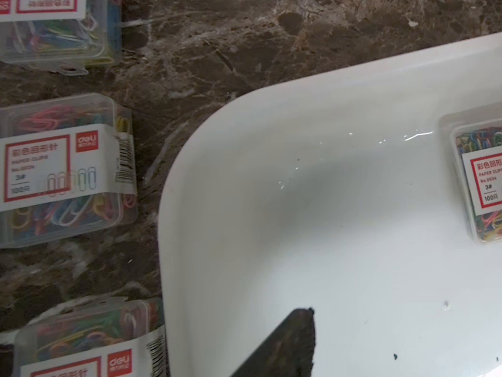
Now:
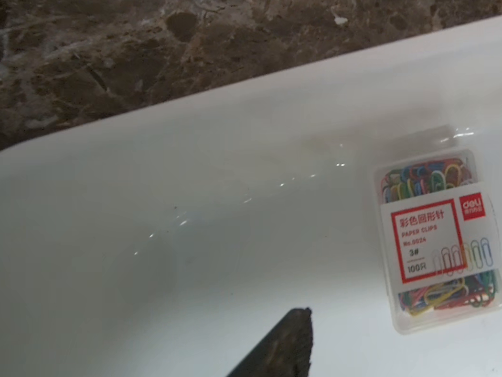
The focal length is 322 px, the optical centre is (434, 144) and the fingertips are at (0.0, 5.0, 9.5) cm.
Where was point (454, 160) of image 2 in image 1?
out of view
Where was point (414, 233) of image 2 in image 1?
[488, 173]
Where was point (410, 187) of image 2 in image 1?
[480, 143]
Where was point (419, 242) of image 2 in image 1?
[491, 180]
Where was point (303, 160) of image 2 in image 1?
[395, 124]
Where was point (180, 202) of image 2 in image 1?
[301, 156]
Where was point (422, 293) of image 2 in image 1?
[491, 219]
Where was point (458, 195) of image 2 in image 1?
out of view
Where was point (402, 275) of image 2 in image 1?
[481, 202]
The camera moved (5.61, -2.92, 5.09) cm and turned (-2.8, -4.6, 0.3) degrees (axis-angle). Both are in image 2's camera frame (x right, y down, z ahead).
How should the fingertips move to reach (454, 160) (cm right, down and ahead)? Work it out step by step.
In image 1: out of view, so can't triangulate
Estimated depth ≈ 15.4 cm
Right of the camera = (x - centre x) · depth / focal length = (454 - 434) · 15.4 / 322 = 1.0 cm
Down from the camera = (y - centre y) · depth / focal length = (160 - 144) · 15.4 / 322 = 0.8 cm
Offset = (right, down, depth) - fingertips = (1.0, 0.8, 15.4) - (0.0, 5.0, 9.5) = (1.0, -4.2, 5.9) cm
Between the fingers? no
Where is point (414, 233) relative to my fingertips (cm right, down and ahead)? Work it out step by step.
In image 1: (488, 173)
Lens distortion: small
With the camera's turn undone = (488, 173) rotated by (2.8, 4.6, -0.3) degrees = (515, 157)
Shift in x = 515 - 414 = 101 px
Pixels from centre = 515 - 434 = 81 px
Depth = (focal length · move right - pixels from centre · move ahead) / shift = (322 · 5.61 - 81 · 5.09) / 101 = (1806.42 - 412.29) / 101 = 1394.13 / 101 = 13.8 cm
Right of the camera ≈ -0.9 cm
Down from the camera ≈ 3.6 cm
Offset = (right, down, depth) - fingertips = (-0.9, 3.6, 13.8) - (0.0, 5.0, 9.5) = (-0.9, -1.4, 4.3) cm
Between the fingers? no
